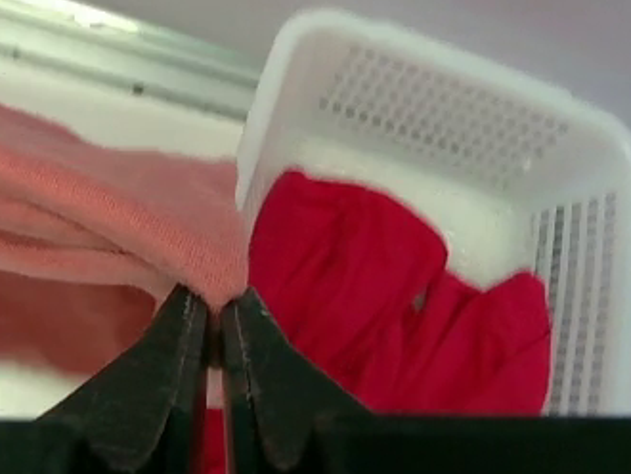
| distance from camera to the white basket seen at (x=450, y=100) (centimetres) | 53 |
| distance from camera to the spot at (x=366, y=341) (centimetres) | 50 |
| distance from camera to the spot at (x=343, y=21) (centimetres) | 49 |
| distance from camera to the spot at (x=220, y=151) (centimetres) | 55 |
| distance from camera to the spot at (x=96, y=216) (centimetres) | 14 |
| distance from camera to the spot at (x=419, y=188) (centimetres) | 59 |
